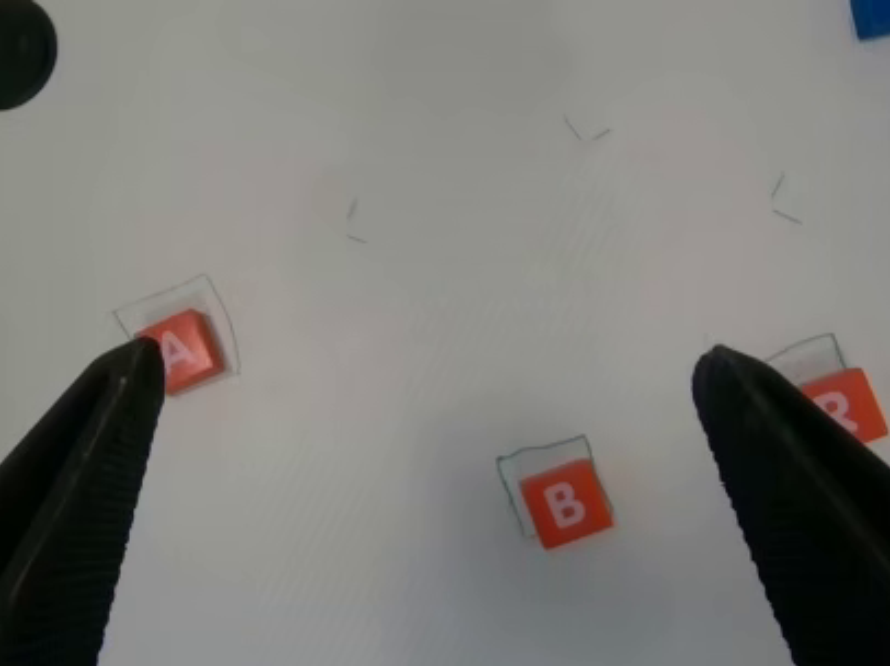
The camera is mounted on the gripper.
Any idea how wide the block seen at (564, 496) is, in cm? 3.0 cm
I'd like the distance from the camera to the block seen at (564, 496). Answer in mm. 291 mm
